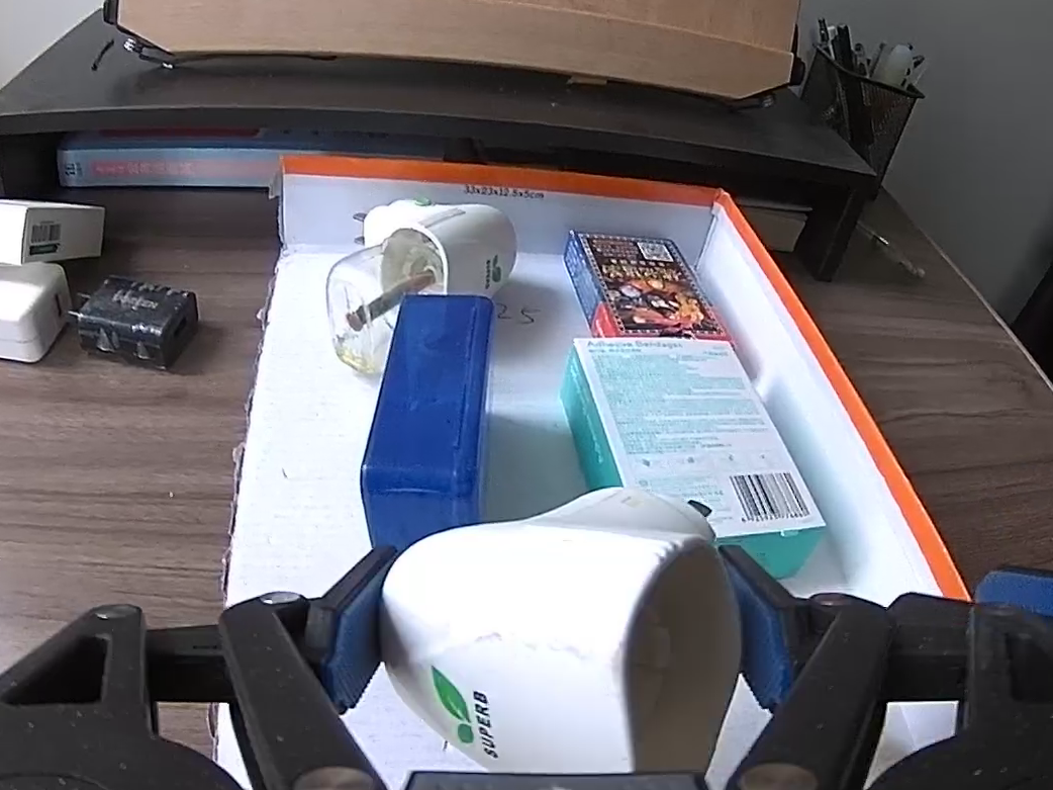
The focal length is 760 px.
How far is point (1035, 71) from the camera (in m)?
0.58
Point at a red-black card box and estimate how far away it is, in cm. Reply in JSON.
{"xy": [645, 281], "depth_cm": 35.3}
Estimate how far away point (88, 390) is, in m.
0.27
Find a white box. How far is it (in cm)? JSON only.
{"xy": [20, 231], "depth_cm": 25.2}
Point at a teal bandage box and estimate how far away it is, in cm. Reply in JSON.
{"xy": [690, 438], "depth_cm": 26.1}
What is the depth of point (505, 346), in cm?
32.8
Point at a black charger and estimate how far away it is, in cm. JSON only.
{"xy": [139, 317], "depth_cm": 27.3}
